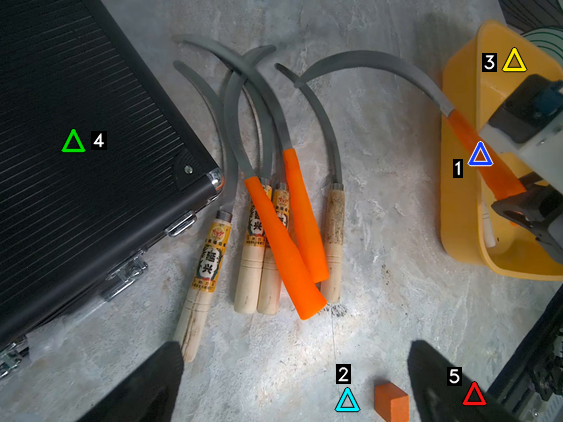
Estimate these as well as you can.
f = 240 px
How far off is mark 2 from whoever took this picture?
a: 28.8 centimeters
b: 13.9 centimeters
a: 28.8 centimeters
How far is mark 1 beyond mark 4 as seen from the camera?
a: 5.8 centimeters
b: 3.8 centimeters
a: 5.8 centimeters
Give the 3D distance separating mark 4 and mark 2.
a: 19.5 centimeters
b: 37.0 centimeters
b: 37.0 centimeters
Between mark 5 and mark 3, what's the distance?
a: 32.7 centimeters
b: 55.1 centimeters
b: 55.1 centimeters
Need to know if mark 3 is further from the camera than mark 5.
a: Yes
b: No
a: Yes
